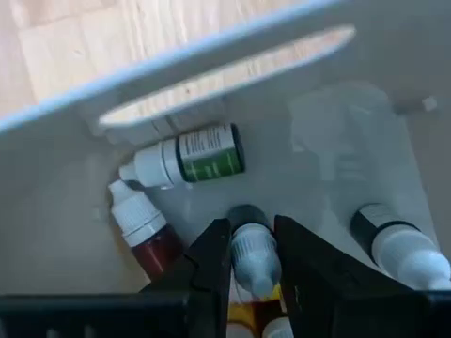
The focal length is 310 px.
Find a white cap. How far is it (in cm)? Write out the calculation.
Location: (140, 219)
Edges: (113, 182), (149, 236)
Size in pixels = sqrt((149 - 113)^2 + (236 - 182)^2) = 65 px
Actual size ≈ 2.6 cm
Depth = focal length * actual size / size in pixels = 310 * 2.6 / 65 = 12.4 cm
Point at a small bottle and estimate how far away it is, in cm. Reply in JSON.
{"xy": [198, 156], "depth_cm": 11.2}
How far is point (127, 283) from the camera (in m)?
0.135
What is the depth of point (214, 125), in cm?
12.3
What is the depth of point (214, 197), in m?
0.126
